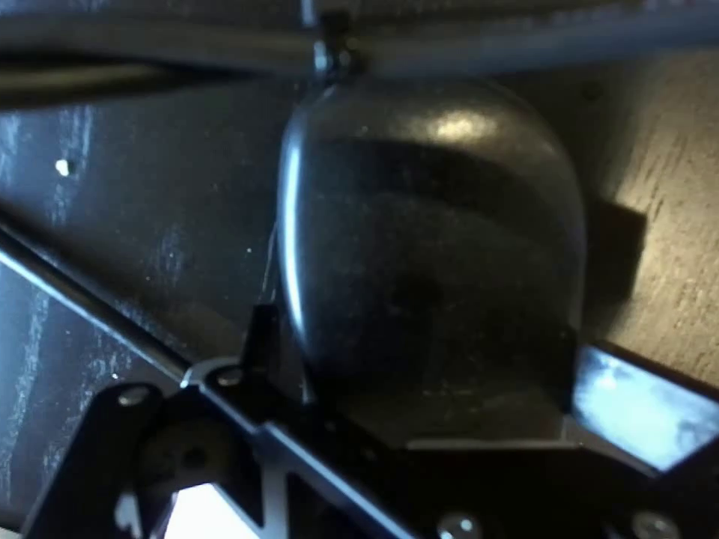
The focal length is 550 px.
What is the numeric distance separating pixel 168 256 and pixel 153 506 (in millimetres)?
83

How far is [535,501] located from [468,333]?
6.2 cm

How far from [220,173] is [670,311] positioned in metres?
0.144

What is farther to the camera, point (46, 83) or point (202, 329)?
point (202, 329)

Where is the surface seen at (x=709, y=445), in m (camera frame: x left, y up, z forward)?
(-0.056, -0.028, 0.091)

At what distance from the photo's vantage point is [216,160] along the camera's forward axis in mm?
157

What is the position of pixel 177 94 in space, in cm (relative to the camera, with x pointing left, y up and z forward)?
(5.1, 4.9, 15.1)

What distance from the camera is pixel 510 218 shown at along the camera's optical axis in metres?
0.136

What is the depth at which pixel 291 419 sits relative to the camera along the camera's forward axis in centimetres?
9.3

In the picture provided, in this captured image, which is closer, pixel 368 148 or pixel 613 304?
pixel 368 148

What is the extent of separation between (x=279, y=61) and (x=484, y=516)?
121 mm

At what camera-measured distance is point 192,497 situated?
7.62 inches

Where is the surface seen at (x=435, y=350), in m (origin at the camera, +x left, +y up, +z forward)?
(-0.020, -0.021, 0.146)

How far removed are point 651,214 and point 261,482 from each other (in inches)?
5.28

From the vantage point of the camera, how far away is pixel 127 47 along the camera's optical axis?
0.143 m

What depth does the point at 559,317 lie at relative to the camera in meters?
0.145

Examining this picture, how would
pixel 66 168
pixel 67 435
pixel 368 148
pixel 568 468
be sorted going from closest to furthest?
pixel 568 468
pixel 368 148
pixel 66 168
pixel 67 435

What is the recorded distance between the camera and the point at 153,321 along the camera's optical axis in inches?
6.82

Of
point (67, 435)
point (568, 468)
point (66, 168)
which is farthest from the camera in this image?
point (67, 435)

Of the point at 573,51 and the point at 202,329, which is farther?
the point at 202,329

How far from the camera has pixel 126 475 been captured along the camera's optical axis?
0.085 m

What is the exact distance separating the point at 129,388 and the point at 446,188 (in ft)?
0.275

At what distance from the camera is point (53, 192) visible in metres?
0.159
